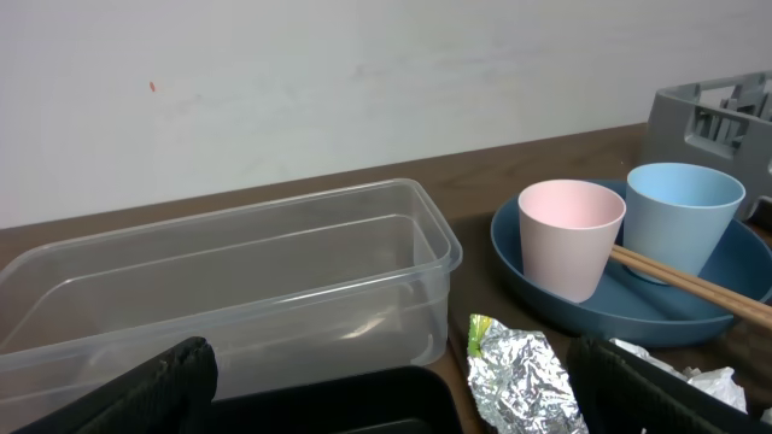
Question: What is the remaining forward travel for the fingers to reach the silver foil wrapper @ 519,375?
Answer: about 10.3 cm

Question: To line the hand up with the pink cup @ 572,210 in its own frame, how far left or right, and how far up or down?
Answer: 15.0 cm to the right, 6.3 cm down

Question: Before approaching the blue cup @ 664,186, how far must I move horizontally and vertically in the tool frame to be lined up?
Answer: 23.4 cm to the right, 4.9 cm down

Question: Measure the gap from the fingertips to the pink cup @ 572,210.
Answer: about 27.2 cm

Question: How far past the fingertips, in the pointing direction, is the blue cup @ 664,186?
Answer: about 23.8 cm

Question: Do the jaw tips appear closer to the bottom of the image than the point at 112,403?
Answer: no

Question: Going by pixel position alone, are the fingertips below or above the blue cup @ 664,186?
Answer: below

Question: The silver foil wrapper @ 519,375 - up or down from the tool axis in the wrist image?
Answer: down

